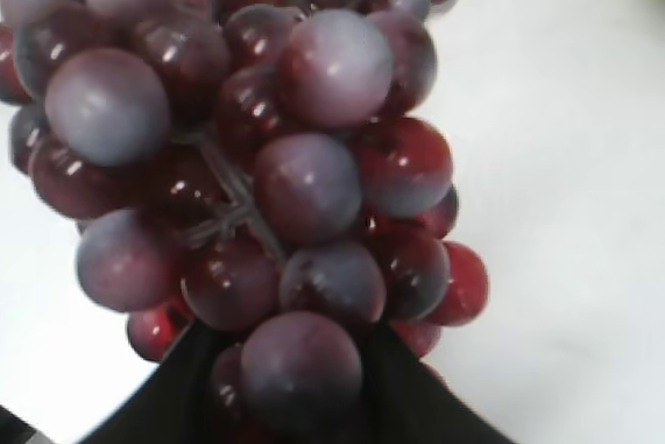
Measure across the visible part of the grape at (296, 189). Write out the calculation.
True span ≈ 1.7 cm
Edges: (255, 196), (357, 181)
Span in the image = √((357 − 255)² + (196 − 181)²) = 103 px
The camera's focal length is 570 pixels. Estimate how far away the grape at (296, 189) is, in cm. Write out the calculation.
Depth = focal length × true span / span in the image = 570 × 1.7 / 103 = 9.4 cm
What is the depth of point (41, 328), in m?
0.215
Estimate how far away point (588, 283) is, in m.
0.206
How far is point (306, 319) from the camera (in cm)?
8.6
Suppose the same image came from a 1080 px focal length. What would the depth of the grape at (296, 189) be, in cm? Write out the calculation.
Depth = focal length × true span / span in the image = 1080 × 1.7 / 103 = 17.8 cm
